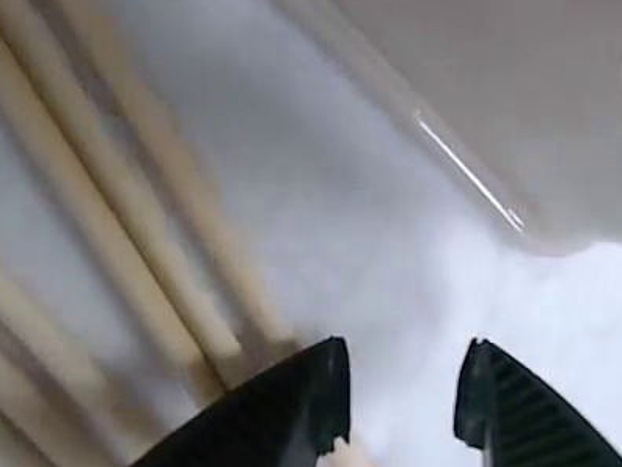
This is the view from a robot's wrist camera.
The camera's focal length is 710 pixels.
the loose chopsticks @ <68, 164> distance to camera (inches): 5.0
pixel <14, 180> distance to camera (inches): 4.9
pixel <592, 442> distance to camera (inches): 3.8
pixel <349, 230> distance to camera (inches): 5.7
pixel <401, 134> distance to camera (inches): 5.8
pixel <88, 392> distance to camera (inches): 5.1
